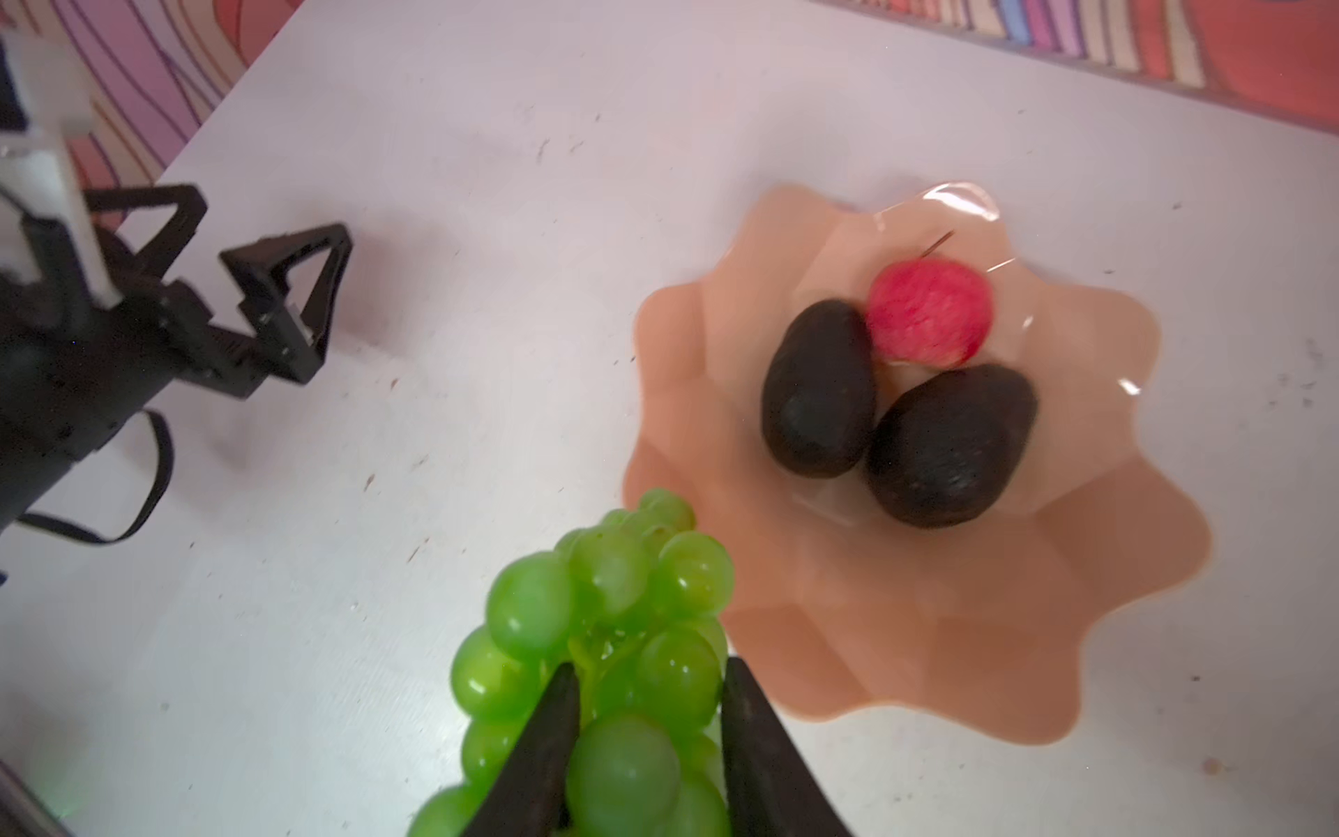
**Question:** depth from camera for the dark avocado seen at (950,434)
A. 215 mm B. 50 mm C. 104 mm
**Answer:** A

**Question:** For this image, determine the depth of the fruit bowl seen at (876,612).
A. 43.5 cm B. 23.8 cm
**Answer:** B

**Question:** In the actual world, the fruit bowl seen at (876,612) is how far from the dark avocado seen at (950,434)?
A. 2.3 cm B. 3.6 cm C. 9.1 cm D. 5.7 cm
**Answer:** C

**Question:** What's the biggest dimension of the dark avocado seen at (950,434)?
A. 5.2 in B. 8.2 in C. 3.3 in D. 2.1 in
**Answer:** C

